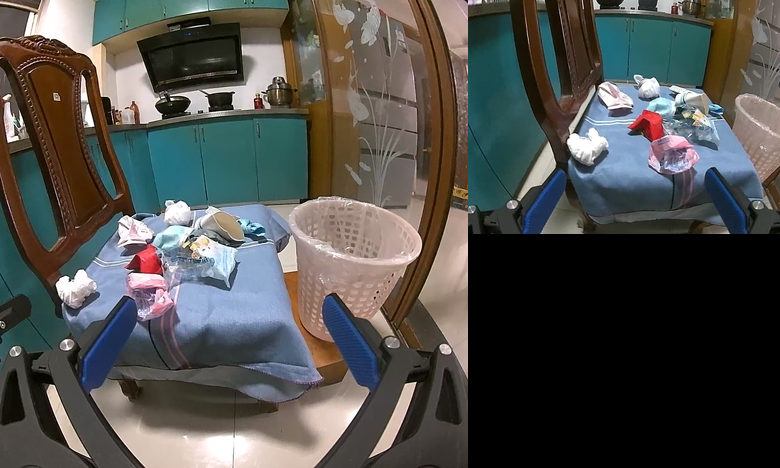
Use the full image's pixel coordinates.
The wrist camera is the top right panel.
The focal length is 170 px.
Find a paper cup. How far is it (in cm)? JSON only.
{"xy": [692, 100], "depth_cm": 41.7}
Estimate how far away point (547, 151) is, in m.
0.874
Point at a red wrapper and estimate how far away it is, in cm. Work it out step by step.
Position in the image: (648, 123)
Edge pixels: (643, 135), (656, 112)
Apparent size = sqrt((656 - 643)^2 + (135 - 112)^2) = 26 px
Actual size: about 5.9 cm
Depth = focal length * actual size / apparent size = 170 * 5.9 / 26 = 38.6 cm
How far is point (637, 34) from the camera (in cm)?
150.9
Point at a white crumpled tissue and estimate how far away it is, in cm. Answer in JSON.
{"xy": [587, 148], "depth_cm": 28.0}
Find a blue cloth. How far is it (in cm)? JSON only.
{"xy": [619, 181], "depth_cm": 28.6}
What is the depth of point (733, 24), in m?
1.043
